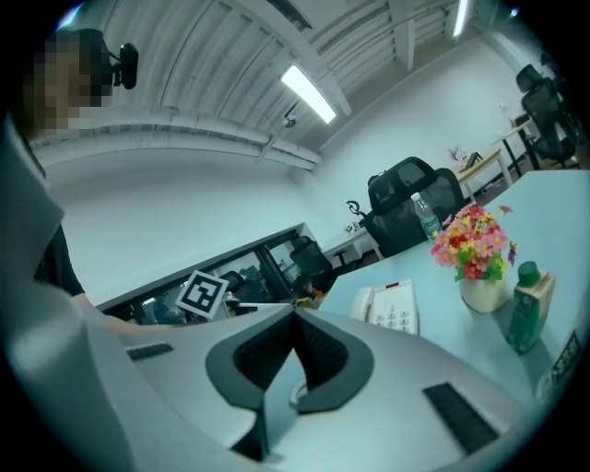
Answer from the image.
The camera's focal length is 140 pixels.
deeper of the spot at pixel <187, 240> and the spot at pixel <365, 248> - The spot at pixel <365, 248>.
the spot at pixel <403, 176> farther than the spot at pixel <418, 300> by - 0.24 meters.
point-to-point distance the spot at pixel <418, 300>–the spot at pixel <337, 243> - 1.64 meters.
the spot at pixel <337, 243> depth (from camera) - 1.90 meters.
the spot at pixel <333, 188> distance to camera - 2.55 meters.
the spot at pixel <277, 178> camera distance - 2.55 meters.
